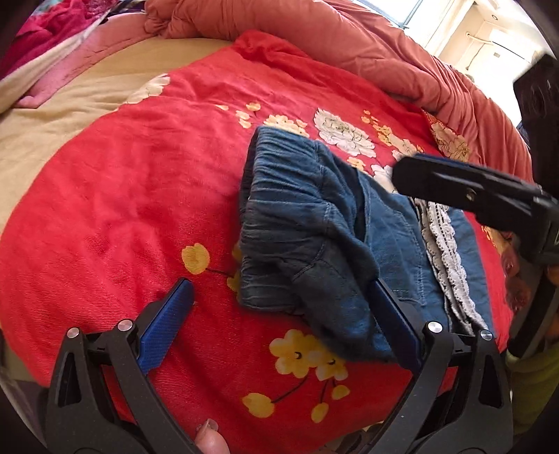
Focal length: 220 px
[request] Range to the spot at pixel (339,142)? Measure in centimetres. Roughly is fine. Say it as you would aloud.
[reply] Twenty-eight centimetres.
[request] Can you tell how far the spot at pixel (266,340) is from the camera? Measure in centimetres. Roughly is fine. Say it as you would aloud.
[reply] Ten centimetres.
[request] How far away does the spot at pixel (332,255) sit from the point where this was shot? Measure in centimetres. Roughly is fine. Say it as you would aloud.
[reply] Nine centimetres.
